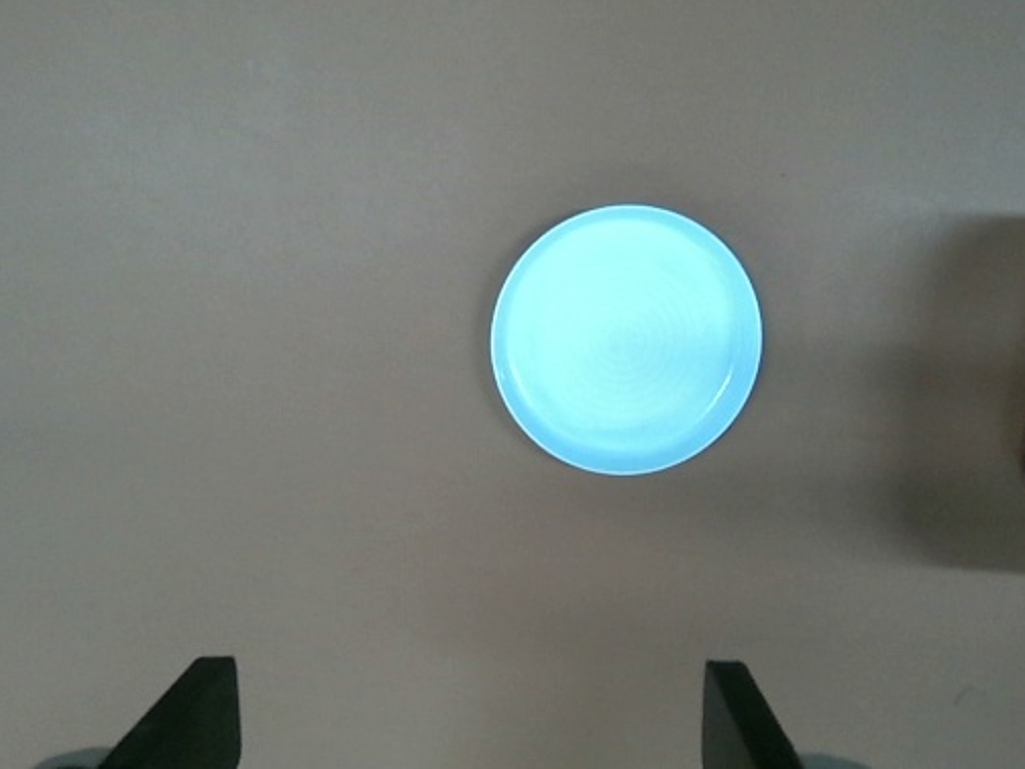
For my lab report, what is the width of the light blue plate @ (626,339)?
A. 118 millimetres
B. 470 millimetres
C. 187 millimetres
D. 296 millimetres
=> C.
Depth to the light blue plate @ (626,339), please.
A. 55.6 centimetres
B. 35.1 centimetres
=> A.
